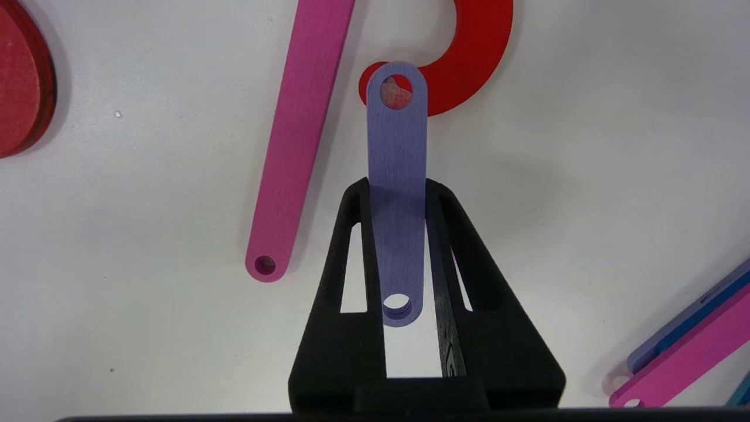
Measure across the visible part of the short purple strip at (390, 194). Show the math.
True size ≈ 1.7 cm
Opposite edges: (370, 194), (425, 194)
Size in the image = 425 - 370 = 55 px
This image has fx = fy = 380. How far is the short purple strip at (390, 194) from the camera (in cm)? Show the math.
Depth = focal length · true size / size in the image = 380 · 1.7 / 55 = 11.7 cm
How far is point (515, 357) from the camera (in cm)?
6.8
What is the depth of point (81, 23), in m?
0.139
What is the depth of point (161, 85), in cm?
14.6
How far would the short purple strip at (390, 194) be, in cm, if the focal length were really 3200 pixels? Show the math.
Depth = focal length · true size / size in the image = 3200 · 1.7 / 55 = 98.9 cm
